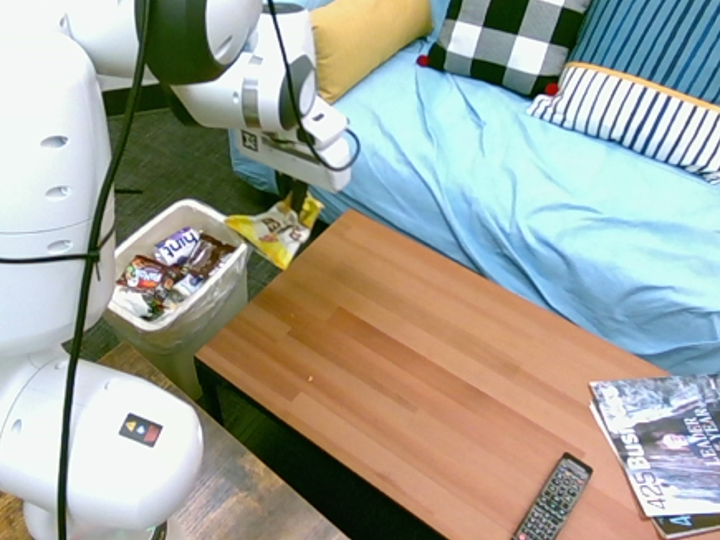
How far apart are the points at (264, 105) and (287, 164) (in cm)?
20.1
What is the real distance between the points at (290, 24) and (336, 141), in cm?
18.0
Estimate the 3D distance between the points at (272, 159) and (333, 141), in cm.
12.2
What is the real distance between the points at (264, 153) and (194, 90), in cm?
23.4
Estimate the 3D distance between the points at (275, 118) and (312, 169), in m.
0.167
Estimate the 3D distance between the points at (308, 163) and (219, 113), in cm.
18.6
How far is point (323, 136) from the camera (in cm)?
90.3
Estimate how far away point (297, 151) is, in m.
0.967
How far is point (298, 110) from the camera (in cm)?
81.3
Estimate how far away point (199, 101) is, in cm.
81.3
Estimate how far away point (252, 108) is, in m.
0.807
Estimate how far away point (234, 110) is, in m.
0.814
